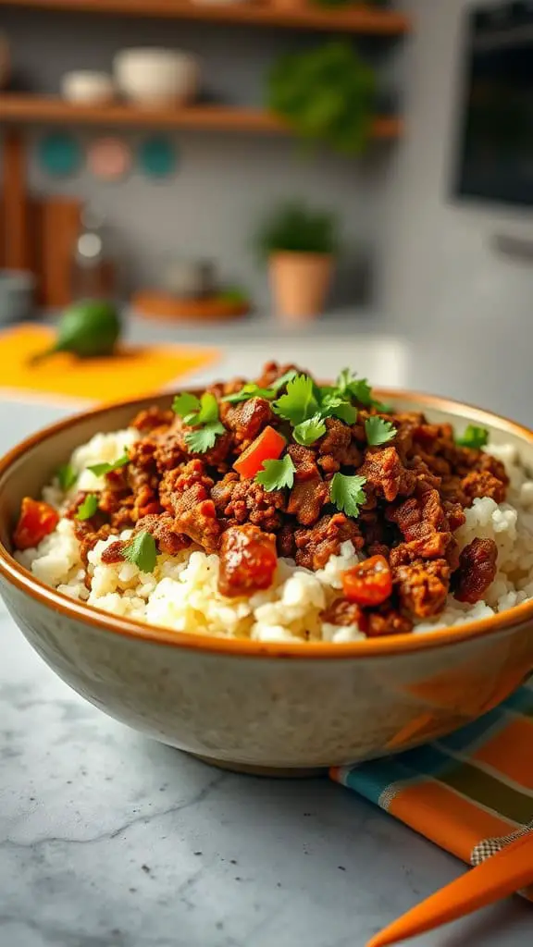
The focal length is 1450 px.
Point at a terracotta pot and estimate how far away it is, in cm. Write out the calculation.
Pixel: (300, 284)
Edge pixels: (293, 321), (305, 252)
Size in the image = √((305 - 293)² + (321 - 252)²) = 70 px
Physical size ≈ 11.6 cm
Distance from the camera = focal length · physical size / size in the image = 1450 · 11.6 / 70 = 240.3 cm
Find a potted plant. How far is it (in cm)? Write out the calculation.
Pixel: (299, 259)
Edge pixels: (299, 203), (300, 321)
Size in the image = √((300 - 299)² + (321 - 203)²) = 118 px
Physical size ≈ 19.8 cm
Distance from the camera = focal length · physical size / size in the image = 1450 · 19.8 / 118 = 243.3 cm
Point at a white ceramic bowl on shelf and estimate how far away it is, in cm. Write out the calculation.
Pixel: (156, 76)
Edge pixels: (114, 71), (198, 80)
Size in the image = √((198 - 114)² + (80 - 71)²) = 84 px
Physical size ≈ 12.9 cm
Distance from the camera = focal length · physical size / size in the image = 1450 · 12.9 / 84 = 222.7 cm
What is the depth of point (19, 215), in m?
2.383
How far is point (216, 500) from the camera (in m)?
0.989
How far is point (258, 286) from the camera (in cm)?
256.0
